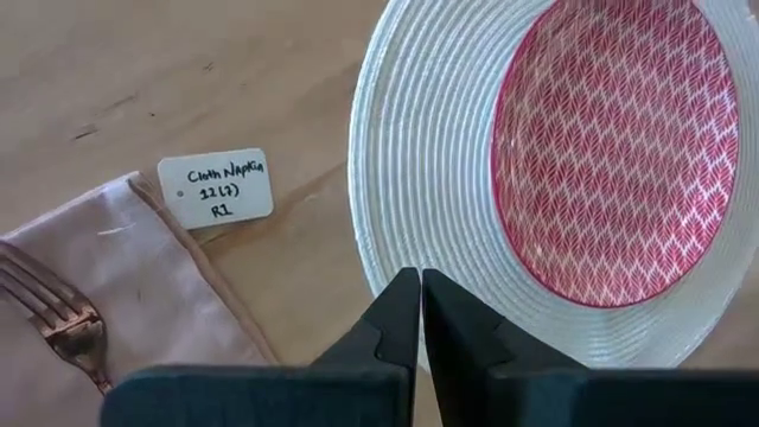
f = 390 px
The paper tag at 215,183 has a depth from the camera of 7.7 in.
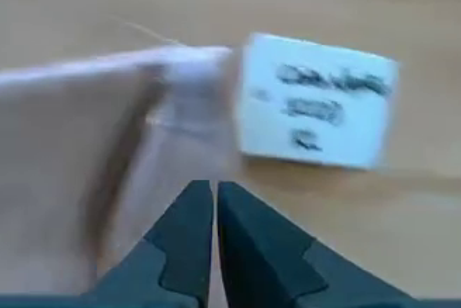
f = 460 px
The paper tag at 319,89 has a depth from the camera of 5.6 in.
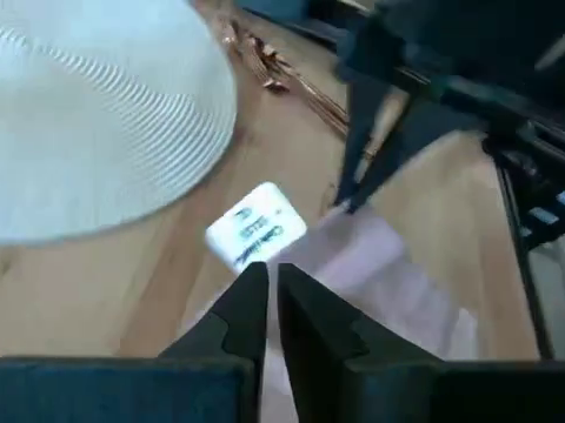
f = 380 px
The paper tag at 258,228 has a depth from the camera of 8.3 in.
